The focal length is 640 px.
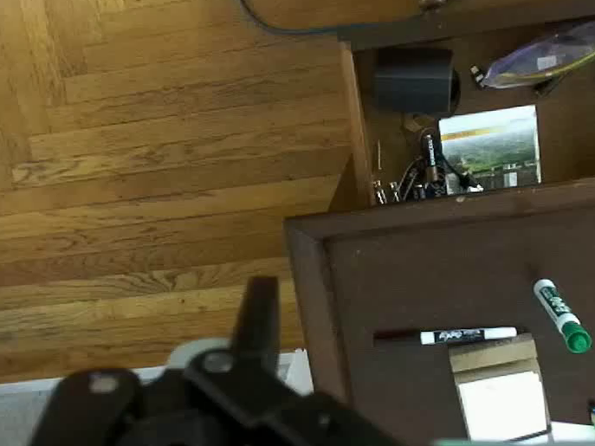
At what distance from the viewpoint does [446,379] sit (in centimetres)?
62.4

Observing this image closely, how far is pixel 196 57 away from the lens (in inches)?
49.15

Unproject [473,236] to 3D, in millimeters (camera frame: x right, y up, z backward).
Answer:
(164, -13, -584)

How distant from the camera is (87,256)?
1.403 m

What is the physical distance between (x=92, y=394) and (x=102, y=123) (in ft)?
4.213

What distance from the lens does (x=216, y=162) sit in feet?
4.262

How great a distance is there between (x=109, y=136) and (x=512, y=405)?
3.268 ft

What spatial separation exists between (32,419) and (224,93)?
2.976ft

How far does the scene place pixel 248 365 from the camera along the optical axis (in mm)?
116

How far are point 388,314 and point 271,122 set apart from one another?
0.717m

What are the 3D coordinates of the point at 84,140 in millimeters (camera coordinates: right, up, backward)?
(-437, 169, -1331)

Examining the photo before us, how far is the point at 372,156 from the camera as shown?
68.6 centimetres

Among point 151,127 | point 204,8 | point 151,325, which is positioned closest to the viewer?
point 204,8

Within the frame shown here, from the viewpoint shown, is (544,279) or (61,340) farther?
(61,340)

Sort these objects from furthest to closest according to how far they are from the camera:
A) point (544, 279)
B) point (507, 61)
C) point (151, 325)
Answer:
point (151, 325) → point (507, 61) → point (544, 279)

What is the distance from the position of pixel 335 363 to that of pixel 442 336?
10.7 cm

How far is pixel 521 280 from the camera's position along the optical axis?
58.8 cm

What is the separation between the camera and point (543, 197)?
54.8cm

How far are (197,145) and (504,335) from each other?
0.845m

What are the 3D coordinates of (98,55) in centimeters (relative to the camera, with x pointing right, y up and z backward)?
(-39.2, 33.1, -127.8)

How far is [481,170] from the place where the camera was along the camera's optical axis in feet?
2.165

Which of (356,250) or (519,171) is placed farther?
(519,171)

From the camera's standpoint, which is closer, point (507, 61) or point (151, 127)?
point (507, 61)
